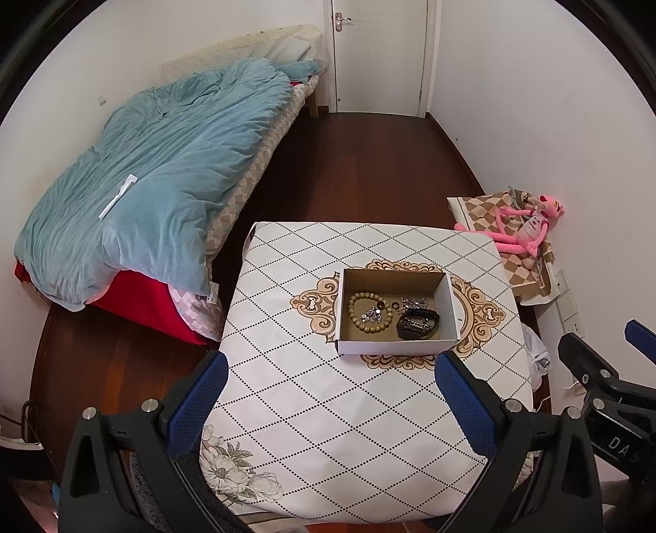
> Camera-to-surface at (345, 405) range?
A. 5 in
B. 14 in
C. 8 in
B
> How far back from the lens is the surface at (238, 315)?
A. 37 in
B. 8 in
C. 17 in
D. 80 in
C
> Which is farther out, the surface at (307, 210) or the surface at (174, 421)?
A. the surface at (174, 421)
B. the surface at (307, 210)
B
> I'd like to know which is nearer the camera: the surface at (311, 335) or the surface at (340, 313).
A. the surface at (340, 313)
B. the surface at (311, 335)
A
